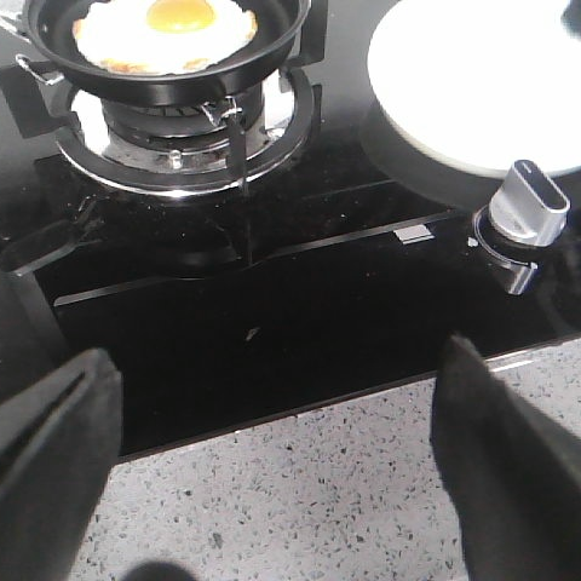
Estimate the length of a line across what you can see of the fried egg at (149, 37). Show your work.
Real size: about 10.5 cm
Opposite edges: (74, 37), (253, 37)
Apparent size = 253 - 74 = 179 px
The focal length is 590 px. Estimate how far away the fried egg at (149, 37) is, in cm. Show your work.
Depth = focal length * real size / apparent size = 590 * 10.5 / 179 = 34.6 cm
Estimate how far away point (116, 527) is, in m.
0.244
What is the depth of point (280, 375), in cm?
28.8
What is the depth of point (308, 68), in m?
0.457
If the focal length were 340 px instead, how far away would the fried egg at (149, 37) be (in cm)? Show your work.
Depth = focal length * real size / apparent size = 340 * 10.5 / 179 = 19.9 cm
